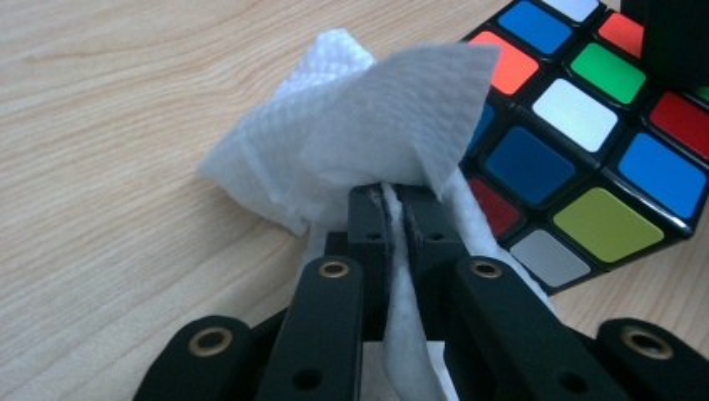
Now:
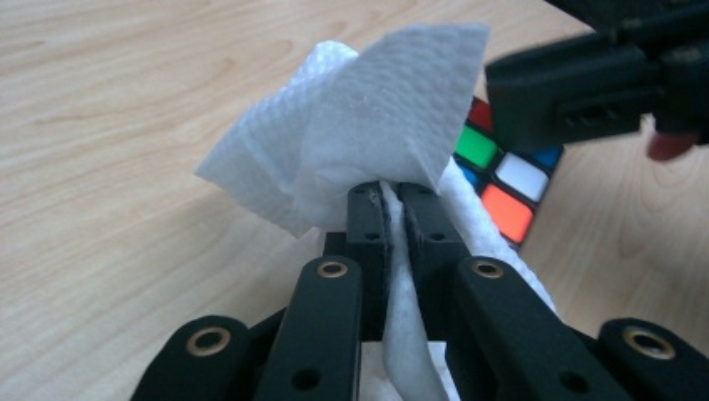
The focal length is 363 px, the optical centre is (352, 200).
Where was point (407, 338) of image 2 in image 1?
moved
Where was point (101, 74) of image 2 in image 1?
[107, 0]
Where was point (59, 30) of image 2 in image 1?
out of view
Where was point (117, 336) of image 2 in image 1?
[137, 348]
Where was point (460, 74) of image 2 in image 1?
moved
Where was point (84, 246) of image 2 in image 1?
[91, 224]
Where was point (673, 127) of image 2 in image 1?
moved
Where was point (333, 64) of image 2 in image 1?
moved
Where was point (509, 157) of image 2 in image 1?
moved
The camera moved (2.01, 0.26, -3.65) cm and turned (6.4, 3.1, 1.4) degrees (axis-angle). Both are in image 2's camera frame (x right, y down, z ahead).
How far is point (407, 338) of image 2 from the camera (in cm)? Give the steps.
Same point in image 1: it moved, so can't triangulate
Depth by eye ≈ 7.1 cm
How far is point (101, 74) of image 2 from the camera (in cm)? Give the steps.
Same point in image 1: (107, 0)
Lens distortion: small
With the camera's turn undone = (107, 0) rotated by (-6.4, -3.1, -1.4) degrees = (87, 50)
Shift in y = 50 − 74 = -24 px
Pixels from centre = 50 − 200 = -150 px
Depth = (focal length × move down − pixels from centre × move ahead) ÷ shift = (363 × 0.26 − (-150) × (-3.65)) ÷ (-24) = (94.38 − 547.5) ÷ (-24) = -453.12 ÷ (-24) = 18.9 cm
